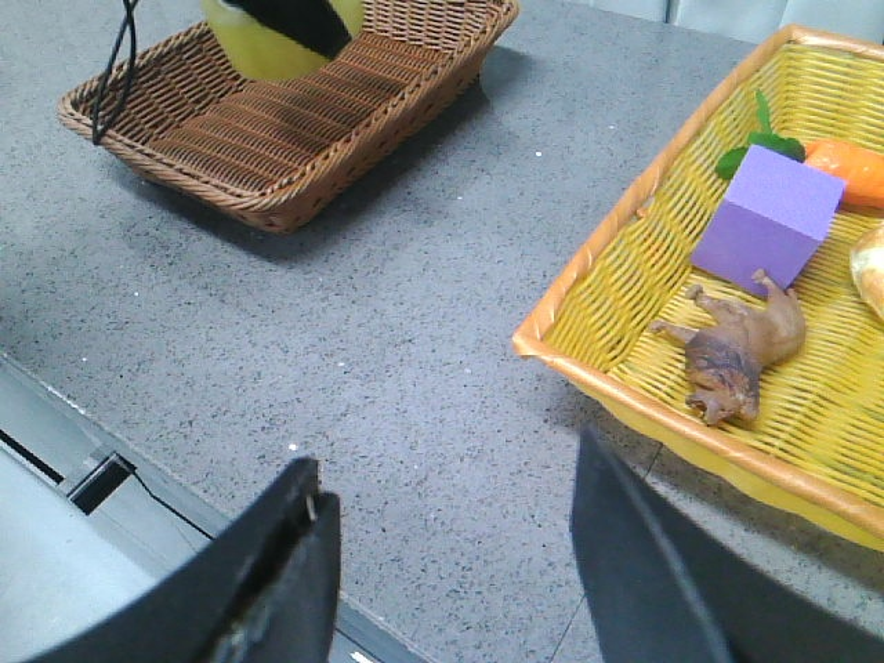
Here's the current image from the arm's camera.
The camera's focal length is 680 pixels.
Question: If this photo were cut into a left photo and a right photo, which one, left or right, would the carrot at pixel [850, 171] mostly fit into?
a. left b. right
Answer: b.

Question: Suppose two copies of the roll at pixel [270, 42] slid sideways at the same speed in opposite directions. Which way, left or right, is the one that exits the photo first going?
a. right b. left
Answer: b.

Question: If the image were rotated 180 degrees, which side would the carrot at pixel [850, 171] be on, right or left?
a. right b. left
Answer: b.

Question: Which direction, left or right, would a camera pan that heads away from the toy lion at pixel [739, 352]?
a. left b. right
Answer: a.

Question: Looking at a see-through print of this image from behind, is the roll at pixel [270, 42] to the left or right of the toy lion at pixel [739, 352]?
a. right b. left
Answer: a.

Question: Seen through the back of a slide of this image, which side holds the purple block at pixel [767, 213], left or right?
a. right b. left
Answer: b.

